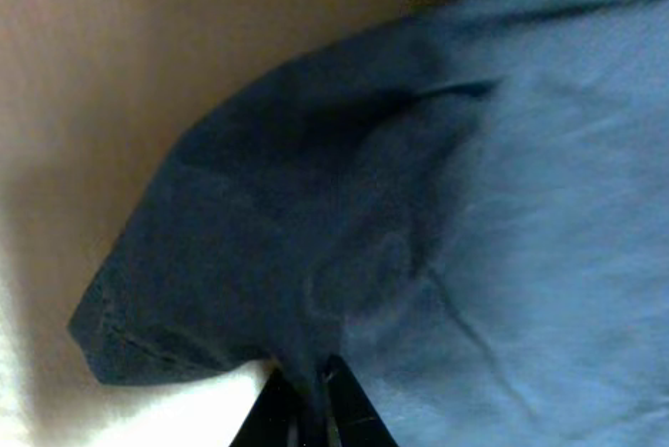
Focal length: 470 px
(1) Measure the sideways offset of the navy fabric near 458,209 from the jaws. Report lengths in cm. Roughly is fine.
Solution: Right 4 centimeters
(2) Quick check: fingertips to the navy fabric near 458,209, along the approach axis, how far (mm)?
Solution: 31 millimeters
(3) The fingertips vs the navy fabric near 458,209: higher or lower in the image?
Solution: Lower
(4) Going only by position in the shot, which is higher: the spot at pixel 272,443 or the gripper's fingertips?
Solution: The gripper's fingertips
